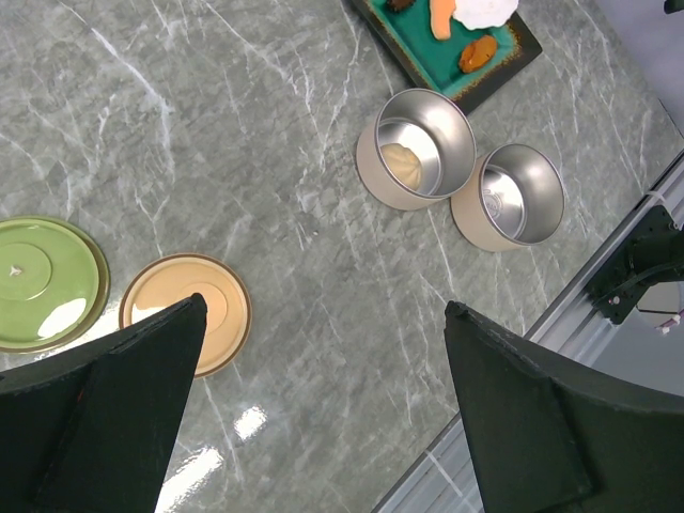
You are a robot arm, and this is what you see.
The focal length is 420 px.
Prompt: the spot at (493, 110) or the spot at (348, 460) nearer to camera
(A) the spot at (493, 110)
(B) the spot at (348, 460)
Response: B

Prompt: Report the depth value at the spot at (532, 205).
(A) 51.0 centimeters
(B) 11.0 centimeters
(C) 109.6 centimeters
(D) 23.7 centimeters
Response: A

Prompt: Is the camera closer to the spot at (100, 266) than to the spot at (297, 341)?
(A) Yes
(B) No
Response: A

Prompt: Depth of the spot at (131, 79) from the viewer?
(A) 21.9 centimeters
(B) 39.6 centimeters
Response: B

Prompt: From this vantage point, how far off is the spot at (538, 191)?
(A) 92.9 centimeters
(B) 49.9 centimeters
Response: B

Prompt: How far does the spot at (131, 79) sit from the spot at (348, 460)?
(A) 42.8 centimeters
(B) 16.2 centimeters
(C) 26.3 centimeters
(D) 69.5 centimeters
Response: A

